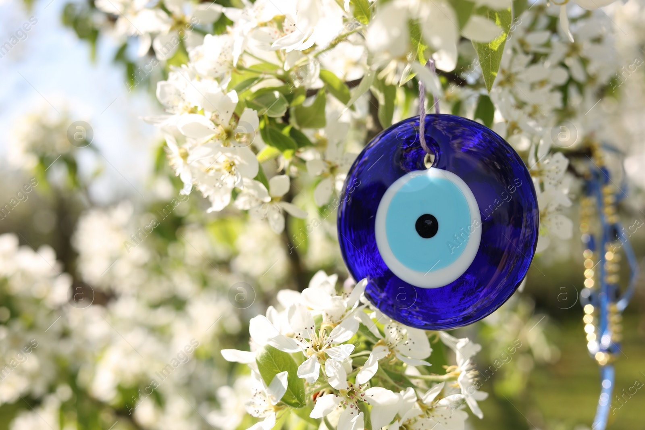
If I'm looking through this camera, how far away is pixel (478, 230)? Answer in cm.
22.8
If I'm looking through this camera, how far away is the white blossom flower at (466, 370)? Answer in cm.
26.6
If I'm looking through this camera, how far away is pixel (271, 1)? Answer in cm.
28.3
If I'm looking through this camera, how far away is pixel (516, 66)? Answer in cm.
35.4
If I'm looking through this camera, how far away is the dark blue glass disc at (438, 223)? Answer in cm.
22.8
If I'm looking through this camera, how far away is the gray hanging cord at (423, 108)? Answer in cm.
23.3
